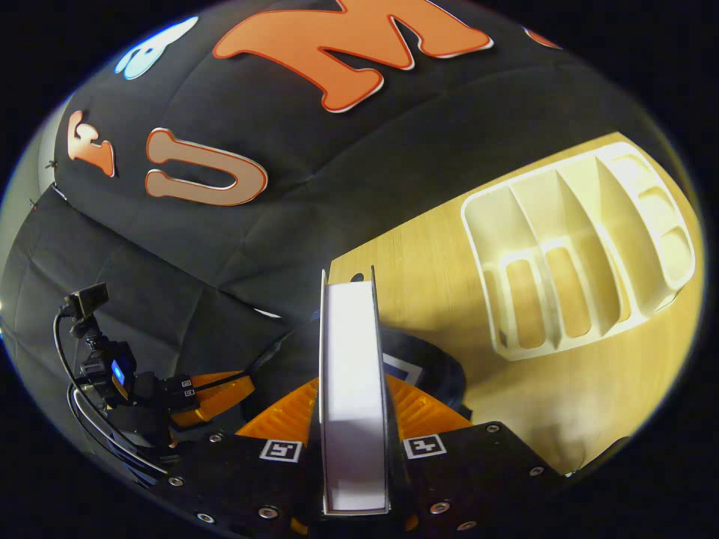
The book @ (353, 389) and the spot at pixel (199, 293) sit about 864 millimetres from each other.
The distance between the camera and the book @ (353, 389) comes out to 112 millimetres.
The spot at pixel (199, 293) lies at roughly 746 millimetres from the camera.
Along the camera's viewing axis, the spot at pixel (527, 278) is 380 millimetres out.
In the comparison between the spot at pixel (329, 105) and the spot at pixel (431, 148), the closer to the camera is the spot at pixel (329, 105).
